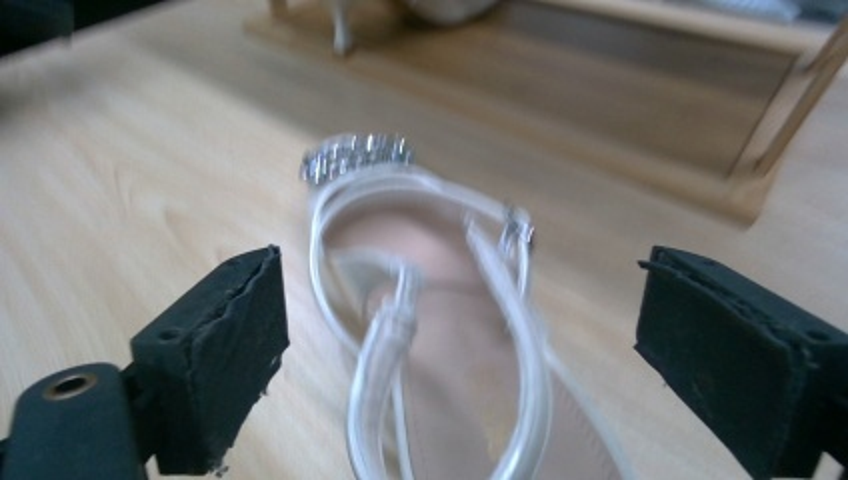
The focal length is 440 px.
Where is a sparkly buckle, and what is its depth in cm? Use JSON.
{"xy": [349, 153], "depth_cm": 27.9}
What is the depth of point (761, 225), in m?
0.23
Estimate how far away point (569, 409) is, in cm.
16.7
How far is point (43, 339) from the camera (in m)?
0.21
